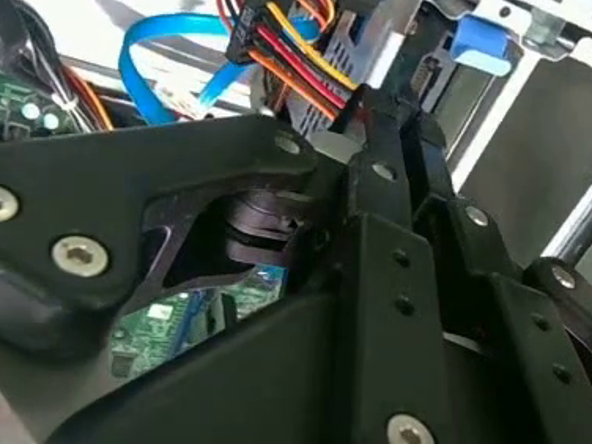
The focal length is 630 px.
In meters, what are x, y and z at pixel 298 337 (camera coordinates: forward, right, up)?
(0.080, 0.000, -0.014)

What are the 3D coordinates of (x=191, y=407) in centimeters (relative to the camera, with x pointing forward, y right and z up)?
(6.6, -1.0, -1.9)

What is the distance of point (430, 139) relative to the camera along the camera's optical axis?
14.6 cm

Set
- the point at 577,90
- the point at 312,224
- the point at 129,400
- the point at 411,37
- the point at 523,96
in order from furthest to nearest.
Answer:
the point at 523,96 > the point at 577,90 > the point at 411,37 > the point at 312,224 > the point at 129,400

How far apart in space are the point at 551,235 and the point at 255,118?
0.444ft

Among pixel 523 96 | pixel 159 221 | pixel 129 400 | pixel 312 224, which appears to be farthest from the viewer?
pixel 523 96

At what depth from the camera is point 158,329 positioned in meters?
0.42

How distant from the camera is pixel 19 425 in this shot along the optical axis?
6.5cm

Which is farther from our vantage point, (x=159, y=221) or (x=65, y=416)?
(x=159, y=221)

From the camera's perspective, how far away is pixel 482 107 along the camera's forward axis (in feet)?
0.61

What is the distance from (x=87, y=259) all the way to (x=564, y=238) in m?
0.17

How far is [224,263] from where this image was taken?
0.11 metres

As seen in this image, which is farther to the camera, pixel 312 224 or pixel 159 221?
pixel 312 224

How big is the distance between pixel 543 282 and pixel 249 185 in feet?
0.19

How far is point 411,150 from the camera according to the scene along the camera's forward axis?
0.14 m

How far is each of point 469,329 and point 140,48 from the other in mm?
264

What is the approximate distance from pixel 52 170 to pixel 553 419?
0.07 m

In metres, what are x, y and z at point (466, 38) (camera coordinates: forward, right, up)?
(0.165, 0.047, 0.050)

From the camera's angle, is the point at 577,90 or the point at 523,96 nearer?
the point at 577,90

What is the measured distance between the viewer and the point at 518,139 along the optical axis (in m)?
0.26

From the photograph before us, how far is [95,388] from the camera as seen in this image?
71 millimetres

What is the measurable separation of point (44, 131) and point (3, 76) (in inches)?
1.24

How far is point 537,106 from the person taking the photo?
0.25m
